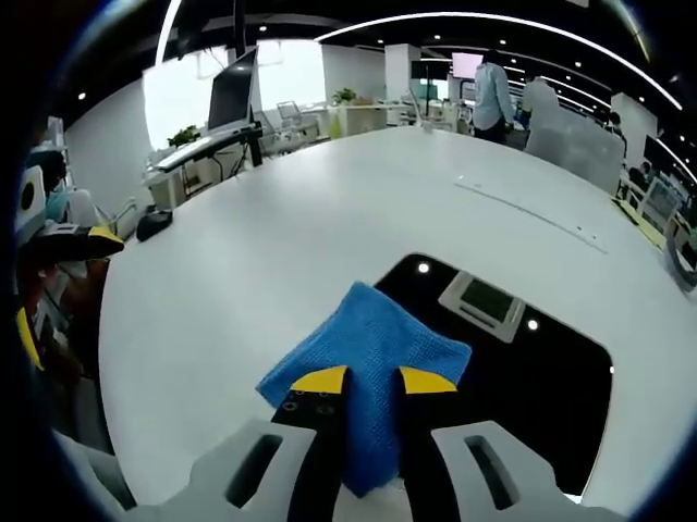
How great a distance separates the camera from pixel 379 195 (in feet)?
1.07

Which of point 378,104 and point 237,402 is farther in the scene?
point 378,104

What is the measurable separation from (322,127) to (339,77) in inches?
72.15

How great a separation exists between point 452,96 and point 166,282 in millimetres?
6170

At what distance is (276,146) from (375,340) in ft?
9.84

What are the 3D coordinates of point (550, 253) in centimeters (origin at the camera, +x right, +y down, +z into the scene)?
(23.1, -1.4, 21.1)

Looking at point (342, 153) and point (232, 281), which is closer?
point (232, 281)

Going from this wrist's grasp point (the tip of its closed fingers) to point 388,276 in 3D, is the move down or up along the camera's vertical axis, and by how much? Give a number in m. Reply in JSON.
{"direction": "up", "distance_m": 0.046}

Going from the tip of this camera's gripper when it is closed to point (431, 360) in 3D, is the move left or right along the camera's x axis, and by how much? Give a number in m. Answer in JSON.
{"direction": "right", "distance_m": 0.028}

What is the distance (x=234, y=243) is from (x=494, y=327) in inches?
11.51

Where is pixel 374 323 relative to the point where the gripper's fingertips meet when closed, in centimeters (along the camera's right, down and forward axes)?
(-0.4, -2.1, 0.5)

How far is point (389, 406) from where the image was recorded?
100 millimetres

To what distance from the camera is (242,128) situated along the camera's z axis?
46.0cm

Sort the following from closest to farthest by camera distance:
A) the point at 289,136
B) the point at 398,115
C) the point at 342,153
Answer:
the point at 342,153
the point at 289,136
the point at 398,115

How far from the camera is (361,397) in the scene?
0.339ft

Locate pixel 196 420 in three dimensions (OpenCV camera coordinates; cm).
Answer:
(-11.7, 11.0, 10.2)

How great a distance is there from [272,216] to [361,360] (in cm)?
25.0

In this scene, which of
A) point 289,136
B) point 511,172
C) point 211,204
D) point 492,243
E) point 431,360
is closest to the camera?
point 431,360

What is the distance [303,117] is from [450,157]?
413.9cm

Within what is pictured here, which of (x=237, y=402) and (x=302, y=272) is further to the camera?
(x=302, y=272)

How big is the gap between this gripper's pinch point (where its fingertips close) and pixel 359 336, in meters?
0.02

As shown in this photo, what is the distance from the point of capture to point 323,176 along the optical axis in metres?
0.40

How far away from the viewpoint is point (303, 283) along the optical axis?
0.20m

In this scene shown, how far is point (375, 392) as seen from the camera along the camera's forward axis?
4.13 inches

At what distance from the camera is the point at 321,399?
80 mm

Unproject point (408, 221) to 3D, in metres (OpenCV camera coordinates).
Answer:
(0.056, -0.053, 0.268)

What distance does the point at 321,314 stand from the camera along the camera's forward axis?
0.17 m
